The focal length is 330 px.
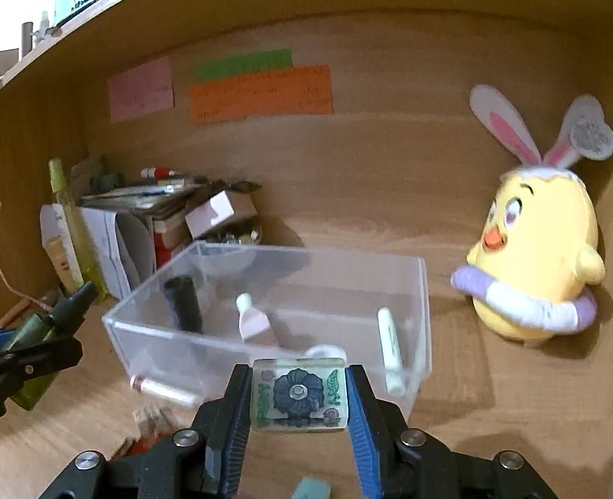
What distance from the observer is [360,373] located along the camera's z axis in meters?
0.108

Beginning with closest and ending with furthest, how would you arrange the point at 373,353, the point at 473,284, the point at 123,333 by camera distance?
the point at 123,333 < the point at 473,284 < the point at 373,353

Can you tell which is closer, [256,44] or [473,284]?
[473,284]

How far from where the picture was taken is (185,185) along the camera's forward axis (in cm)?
40.9

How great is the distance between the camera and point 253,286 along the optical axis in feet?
1.244

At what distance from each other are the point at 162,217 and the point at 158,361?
0.223 meters

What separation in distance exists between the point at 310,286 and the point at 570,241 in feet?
0.875

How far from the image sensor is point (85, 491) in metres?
0.046

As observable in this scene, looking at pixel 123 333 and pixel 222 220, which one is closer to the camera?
pixel 123 333

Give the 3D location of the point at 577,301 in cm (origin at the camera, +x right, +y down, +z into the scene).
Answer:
(24.0, 3.6, 21.8)

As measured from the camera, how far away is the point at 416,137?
374 mm

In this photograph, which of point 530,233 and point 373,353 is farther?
point 373,353

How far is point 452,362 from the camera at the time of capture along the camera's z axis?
0.279m

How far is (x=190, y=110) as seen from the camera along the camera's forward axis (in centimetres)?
44.2

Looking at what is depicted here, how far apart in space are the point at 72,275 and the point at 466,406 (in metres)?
0.515

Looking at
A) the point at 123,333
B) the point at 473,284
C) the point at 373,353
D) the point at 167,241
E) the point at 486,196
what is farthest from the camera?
the point at 167,241

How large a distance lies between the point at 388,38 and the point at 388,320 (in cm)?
32.6

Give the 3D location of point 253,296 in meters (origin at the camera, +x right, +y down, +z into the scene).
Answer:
(-0.063, 0.054, 0.385)

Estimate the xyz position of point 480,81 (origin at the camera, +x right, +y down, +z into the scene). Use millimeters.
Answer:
(204, -205, 318)

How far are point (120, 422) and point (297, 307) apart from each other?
8.91 inches

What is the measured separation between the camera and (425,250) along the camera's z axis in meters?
0.424

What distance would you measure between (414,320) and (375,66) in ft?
0.964

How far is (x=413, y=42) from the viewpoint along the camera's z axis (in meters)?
0.325
